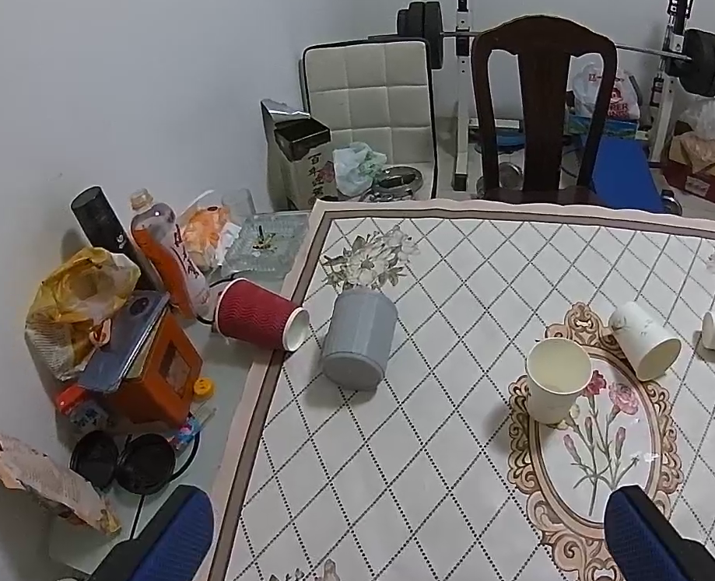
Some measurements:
Which one's nearer, the point at (441, 178) or the point at (119, 233)?

the point at (119, 233)

In this picture, how far from the camera is the point at (415, 230) in millimetres?

798 millimetres

Could you estimate how far the point at (649, 539) is from the camera in millimetres?

75 millimetres

